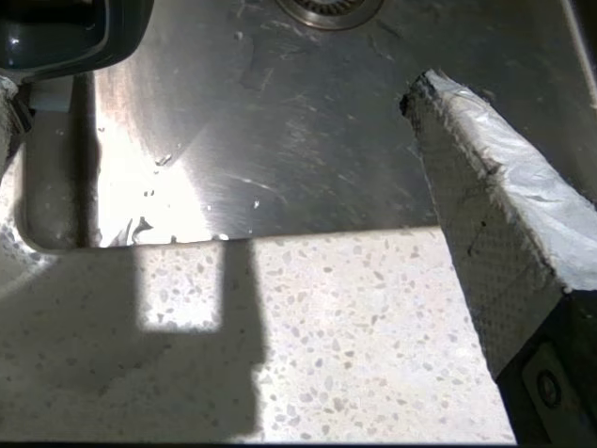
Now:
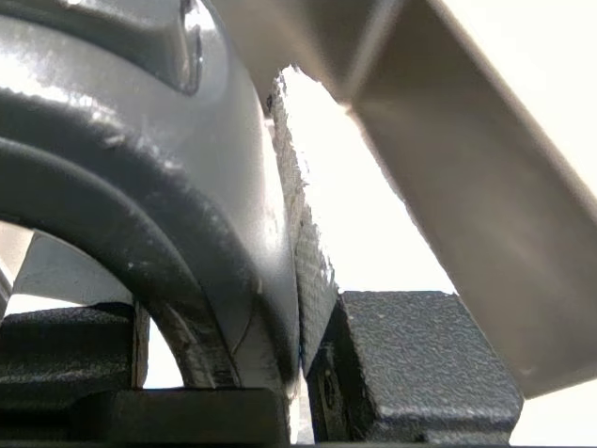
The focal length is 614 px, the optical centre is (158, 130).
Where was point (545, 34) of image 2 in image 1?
out of view
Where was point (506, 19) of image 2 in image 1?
out of view
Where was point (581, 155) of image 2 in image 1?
out of view
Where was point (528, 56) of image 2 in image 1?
out of view
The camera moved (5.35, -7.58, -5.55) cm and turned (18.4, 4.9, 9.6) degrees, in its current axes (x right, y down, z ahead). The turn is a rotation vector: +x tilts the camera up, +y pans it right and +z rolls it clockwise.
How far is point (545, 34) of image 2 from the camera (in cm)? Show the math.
In image 1: out of view, so can't triangulate
Depth: about 55.5 cm
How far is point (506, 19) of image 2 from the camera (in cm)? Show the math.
In image 1: out of view, so can't triangulate
Depth: about 56.6 cm
